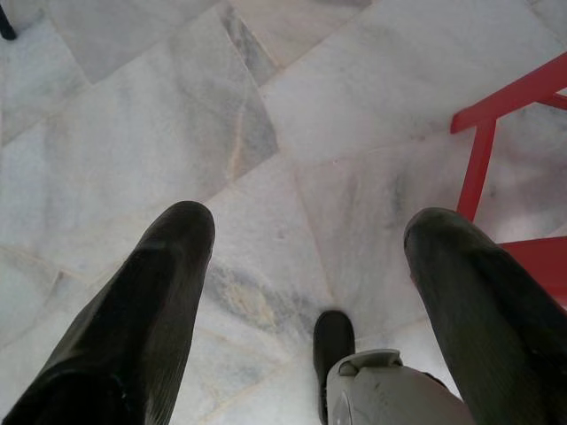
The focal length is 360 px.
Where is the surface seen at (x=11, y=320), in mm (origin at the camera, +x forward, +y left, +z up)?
(682, 528, -209)

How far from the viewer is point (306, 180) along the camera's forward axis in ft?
2.191

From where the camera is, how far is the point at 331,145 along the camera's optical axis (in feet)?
2.208

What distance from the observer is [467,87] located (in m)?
0.671

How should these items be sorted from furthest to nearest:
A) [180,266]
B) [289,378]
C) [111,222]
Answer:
[111,222]
[289,378]
[180,266]

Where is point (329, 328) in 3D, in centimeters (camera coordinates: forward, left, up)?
(61.9, -7.2, -20.4)

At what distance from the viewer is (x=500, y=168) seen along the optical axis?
65.2cm

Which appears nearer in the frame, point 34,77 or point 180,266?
point 180,266

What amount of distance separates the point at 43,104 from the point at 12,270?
1.110 feet

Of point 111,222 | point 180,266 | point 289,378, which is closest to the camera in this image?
point 180,266

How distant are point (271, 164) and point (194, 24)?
0.334 m

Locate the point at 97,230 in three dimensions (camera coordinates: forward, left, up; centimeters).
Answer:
(69.0, 36.7, -3.8)

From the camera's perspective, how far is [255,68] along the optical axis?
0.702 metres

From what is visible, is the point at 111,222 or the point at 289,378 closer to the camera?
the point at 289,378

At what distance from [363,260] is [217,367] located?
0.325 m

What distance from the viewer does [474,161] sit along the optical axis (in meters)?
0.544

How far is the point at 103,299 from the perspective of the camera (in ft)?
0.202

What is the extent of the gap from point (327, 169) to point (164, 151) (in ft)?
1.039

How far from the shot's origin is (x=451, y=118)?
66.7cm

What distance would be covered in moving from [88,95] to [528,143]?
85.8cm

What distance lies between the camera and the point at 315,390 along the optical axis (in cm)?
62.5

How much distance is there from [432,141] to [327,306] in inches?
14.18

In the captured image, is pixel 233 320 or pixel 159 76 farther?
pixel 159 76
